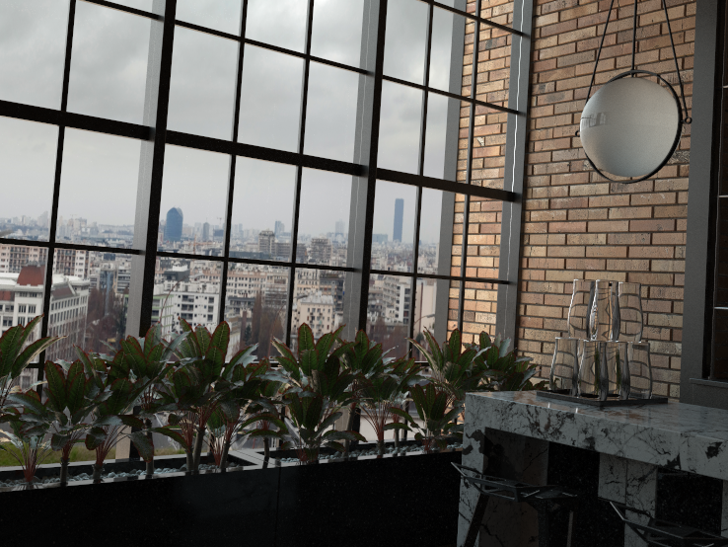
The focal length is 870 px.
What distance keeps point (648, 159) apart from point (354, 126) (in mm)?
2103

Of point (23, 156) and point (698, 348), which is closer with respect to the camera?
point (23, 156)

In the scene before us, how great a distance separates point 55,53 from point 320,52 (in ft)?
4.56

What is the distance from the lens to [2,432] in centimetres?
360

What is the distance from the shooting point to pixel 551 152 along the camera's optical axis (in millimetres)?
5289

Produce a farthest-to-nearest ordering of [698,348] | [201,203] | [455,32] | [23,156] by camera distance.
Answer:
[455,32] > [698,348] > [201,203] > [23,156]

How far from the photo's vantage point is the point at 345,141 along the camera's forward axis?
4.65 m

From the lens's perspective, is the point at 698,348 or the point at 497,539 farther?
the point at 698,348

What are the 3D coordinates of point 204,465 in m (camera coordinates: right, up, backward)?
(-0.69, -0.83, -3.84)

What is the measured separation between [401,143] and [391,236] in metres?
0.53

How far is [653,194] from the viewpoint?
4712 millimetres

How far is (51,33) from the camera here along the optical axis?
3667 mm

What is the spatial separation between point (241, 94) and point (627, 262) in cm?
228

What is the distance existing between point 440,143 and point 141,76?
1.86 m

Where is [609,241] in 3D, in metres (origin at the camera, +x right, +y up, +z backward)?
(1.38, 0.18, -4.92)

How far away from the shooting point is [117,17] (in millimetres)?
3846

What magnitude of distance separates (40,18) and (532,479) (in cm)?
269

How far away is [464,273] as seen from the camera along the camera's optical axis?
521cm

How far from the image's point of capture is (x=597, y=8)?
200 inches

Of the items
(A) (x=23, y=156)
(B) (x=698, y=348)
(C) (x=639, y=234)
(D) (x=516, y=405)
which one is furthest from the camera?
(C) (x=639, y=234)

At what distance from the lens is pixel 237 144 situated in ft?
13.8

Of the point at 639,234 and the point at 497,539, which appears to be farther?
the point at 639,234

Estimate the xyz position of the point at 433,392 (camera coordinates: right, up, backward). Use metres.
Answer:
(0.36, -0.61, -4.49)
